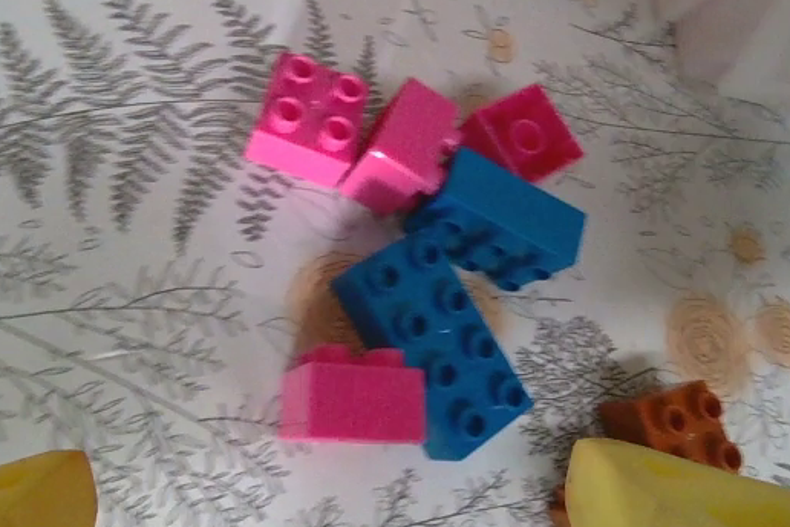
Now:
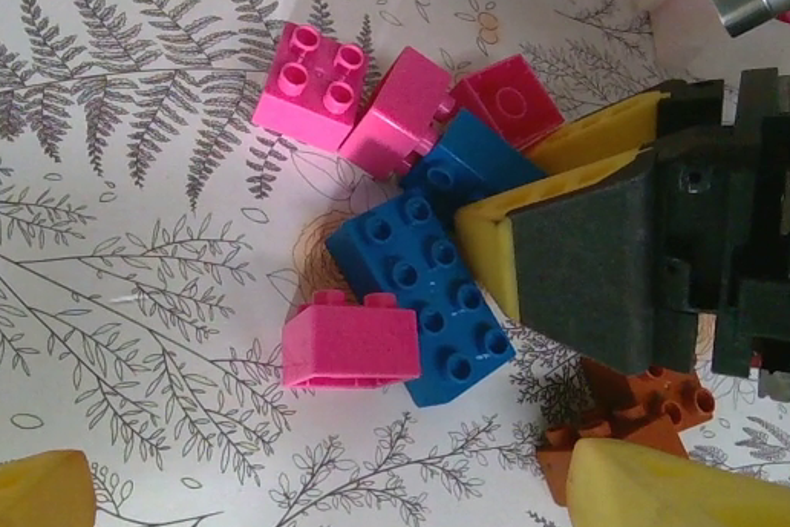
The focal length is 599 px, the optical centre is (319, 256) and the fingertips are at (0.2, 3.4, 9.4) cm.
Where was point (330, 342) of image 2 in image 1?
[332, 402]
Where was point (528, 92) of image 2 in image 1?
[546, 124]
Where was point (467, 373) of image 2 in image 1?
[481, 428]
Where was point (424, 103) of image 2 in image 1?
[430, 141]
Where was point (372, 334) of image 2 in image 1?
[378, 394]
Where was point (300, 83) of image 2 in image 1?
[295, 119]
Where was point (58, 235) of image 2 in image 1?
[35, 287]
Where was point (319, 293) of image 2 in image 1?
[319, 348]
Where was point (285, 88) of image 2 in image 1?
[278, 125]
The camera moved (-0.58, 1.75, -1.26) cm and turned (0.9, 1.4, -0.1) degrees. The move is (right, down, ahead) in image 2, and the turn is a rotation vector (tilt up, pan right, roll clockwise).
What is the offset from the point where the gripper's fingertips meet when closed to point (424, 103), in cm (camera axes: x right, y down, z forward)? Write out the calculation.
In image 1: (430, 141)
Lens distortion: small
Corrected for the turn = (430, 141) rotated by (-0.9, -1.4, 0.1) degrees = (415, 151)
Parallax in y = 151 - 103 = 48 px
Pixels from centre = 151 - 256 = -105 px
Depth = (focal length * move down - pixels from centre * move ahead) / parallax = (599 * 1.75 - (-105) * (-1.26)) / 48 = (1048.25 - 132.3) / 48 = 915.95 / 48 = 19.1 cm
Right of the camera = (x - centre x) * depth / focal length = (424 - 319) * 19.1 / 599 = 3.3 cm
Down from the camera = (y - centre y) * depth / focal length = (103 - 256) * 19.1 / 599 = -4.9 cm
Offset = (right, down, depth) - fingertips = (3.3, -4.9, 19.1) - (0.2, 3.4, 9.4) = (3.1, -8.3, 9.7) cm
If I closed now, would that point be between the fingertips? no
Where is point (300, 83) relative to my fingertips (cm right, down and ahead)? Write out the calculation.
In image 1: (295, 119)
Lens distortion: small
Corrected for the turn = (295, 119) rotated by (-0.9, -1.4, 0.1) degrees = (281, 129)
Parallax in y = 129 - 83 = 46 px
Pixels from centre = 129 - 256 = -127 px
Depth = (focal length * move down - pixels from centre * move ahead) / parallax = (599 * 1.75 - (-127) * (-1.26)) / 46 = (1048.25 - 160.02) / 46 = 888.23 / 46 = 19.3 cm
Right of the camera = (x - centre x) * depth / focal length = (300 - 319) * 19.3 / 599 = -0.6 cm
Down from the camera = (y - centre y) * depth / focal length = (83 - 256) * 19.3 / 599 = -5.6 cm
Offset = (right, down, depth) - fingertips = (-0.6, -5.6, 19.3) - (0.2, 3.4, 9.4) = (-0.8, -9.0, 9.9) cm
If I closed now, would that point be between the fingertips? no
